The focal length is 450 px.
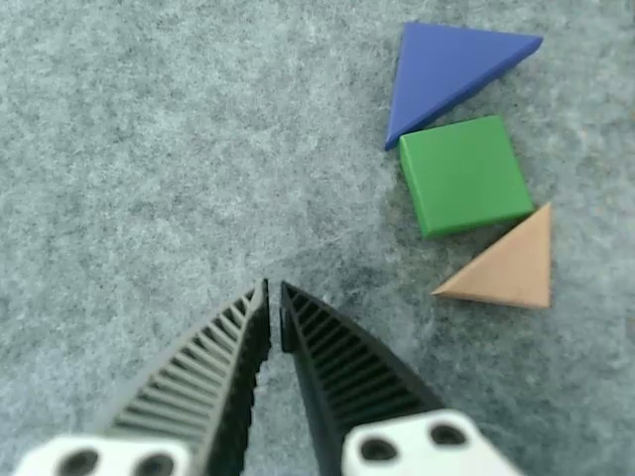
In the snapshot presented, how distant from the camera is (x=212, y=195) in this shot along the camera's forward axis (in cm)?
15.9

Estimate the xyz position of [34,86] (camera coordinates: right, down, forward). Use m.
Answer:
(-0.108, -0.057, 0.171)

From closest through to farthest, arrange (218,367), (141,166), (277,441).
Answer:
(218,367), (277,441), (141,166)

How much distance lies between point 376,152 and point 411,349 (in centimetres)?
6.9

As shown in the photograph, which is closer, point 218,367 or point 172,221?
point 218,367

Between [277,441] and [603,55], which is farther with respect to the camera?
[603,55]

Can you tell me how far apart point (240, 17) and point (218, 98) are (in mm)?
35

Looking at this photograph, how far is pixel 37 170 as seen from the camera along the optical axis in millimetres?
164

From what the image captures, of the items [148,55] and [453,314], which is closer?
[453,314]

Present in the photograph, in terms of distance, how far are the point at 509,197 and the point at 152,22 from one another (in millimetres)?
148

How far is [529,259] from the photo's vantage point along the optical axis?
140 millimetres

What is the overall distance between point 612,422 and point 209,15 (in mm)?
198

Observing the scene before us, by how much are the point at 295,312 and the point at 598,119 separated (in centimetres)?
12.9

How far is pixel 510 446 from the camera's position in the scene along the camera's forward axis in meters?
0.137

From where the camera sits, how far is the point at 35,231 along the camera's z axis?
0.159 m

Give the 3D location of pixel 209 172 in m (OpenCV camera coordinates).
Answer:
(-0.038, -0.023, 0.161)

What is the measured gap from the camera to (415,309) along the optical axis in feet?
0.482

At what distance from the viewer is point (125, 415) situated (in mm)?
82

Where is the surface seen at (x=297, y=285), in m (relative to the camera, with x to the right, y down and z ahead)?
(-0.007, 0.017, 0.151)

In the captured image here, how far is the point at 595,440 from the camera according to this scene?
0.136m

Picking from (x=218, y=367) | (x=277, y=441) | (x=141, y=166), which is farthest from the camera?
(x=141, y=166)

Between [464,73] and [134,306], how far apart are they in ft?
0.451

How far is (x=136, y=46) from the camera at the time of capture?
17.3 centimetres
